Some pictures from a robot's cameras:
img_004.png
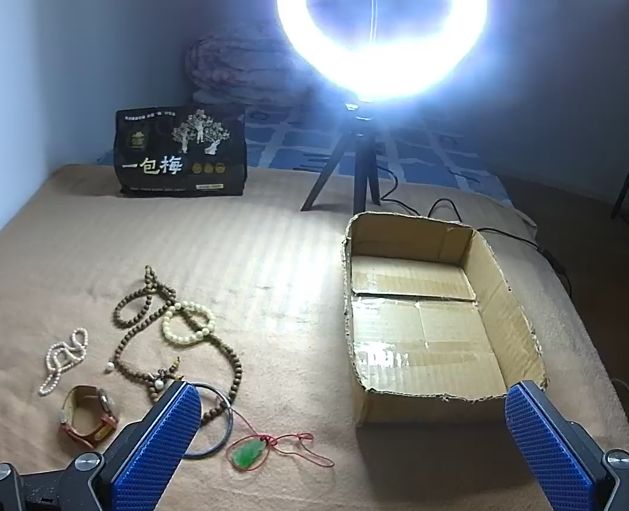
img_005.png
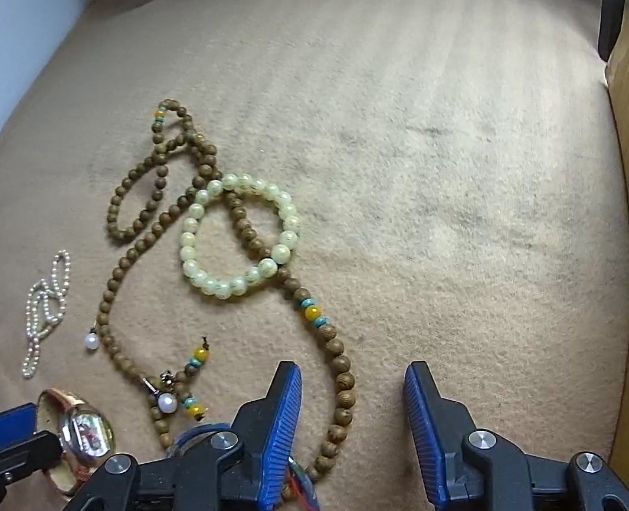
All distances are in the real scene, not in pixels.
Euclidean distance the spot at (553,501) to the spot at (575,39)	260 millimeters
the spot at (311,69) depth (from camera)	196 millimeters
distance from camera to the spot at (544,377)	106 millimeters
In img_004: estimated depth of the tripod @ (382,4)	376 millimeters
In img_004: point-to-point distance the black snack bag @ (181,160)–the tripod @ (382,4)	396 millimeters
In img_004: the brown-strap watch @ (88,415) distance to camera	268 millimeters
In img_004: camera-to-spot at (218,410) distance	291 millimeters
